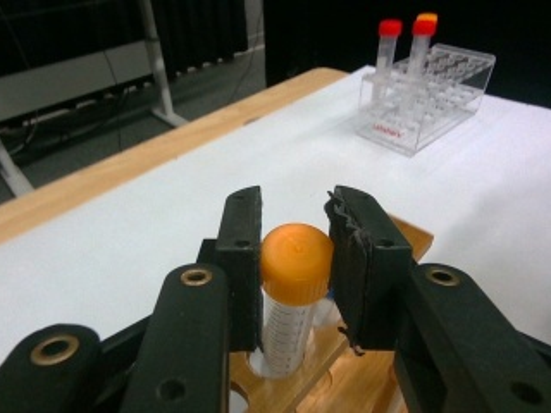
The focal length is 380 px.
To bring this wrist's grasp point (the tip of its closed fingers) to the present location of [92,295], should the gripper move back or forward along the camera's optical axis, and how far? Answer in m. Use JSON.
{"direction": "forward", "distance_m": 0.162}

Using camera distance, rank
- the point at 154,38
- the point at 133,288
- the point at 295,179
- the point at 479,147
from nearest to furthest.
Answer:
the point at 133,288
the point at 295,179
the point at 479,147
the point at 154,38

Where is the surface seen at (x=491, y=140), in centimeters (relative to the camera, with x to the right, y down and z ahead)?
(25.1, -7.7, 44.3)

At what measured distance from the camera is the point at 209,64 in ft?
8.112

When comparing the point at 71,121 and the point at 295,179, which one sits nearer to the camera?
the point at 295,179

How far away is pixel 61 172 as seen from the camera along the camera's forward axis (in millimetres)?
1530

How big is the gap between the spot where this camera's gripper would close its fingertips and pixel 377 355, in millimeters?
145

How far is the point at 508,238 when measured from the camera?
1.040ft

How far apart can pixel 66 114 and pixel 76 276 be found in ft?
6.646

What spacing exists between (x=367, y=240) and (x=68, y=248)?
31.0 centimetres

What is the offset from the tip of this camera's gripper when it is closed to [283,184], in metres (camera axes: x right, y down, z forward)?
(0.002, -0.030, 0.269)

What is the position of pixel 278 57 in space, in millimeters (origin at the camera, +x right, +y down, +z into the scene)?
(9, -600, 1506)

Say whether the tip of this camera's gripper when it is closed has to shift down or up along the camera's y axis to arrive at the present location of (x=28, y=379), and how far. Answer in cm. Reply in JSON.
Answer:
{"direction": "down", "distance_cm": 1.6}

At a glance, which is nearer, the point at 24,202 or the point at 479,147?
the point at 24,202

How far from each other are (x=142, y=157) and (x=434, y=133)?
1.179ft

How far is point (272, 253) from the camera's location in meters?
0.085

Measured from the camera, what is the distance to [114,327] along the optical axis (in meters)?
0.254

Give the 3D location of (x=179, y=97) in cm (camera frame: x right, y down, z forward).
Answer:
(-55.5, -63.3, 214.5)

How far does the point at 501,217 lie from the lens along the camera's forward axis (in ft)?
1.107

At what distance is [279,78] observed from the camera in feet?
5.129

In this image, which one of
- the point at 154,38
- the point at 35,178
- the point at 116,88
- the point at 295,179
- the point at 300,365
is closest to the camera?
the point at 300,365

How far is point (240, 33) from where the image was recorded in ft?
8.359

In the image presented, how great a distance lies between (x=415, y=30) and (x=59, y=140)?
180.9 cm

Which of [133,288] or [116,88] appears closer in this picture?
[133,288]

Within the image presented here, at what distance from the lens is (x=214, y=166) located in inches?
16.27

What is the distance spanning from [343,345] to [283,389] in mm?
32

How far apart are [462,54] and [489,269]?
0.989 feet
